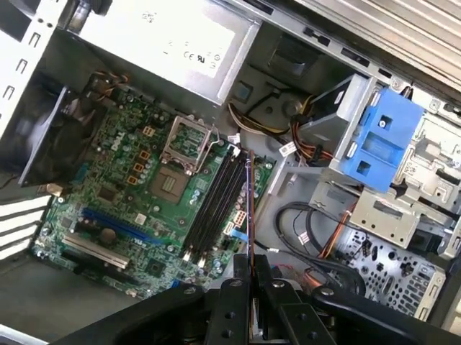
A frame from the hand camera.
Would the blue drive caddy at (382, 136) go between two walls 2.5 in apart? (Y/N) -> Y
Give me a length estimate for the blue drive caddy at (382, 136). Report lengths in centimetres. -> 8.1
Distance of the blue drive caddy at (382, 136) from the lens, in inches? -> 9.4
